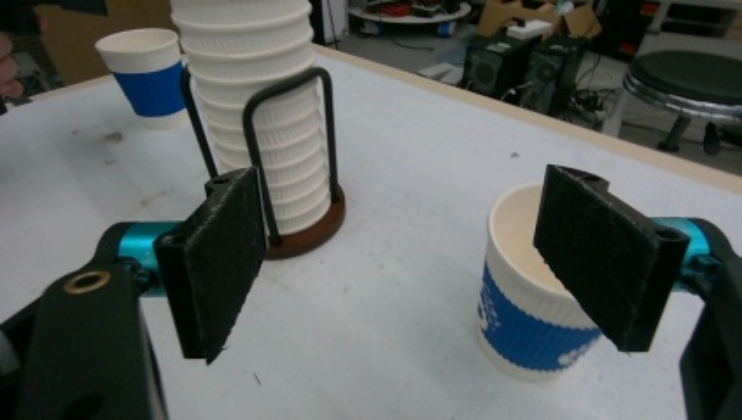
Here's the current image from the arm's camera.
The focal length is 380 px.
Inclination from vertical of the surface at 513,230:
2 degrees
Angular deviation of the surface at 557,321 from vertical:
6 degrees
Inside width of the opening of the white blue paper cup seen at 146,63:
0.071 metres
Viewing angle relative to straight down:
49 degrees
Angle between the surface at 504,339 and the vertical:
5 degrees
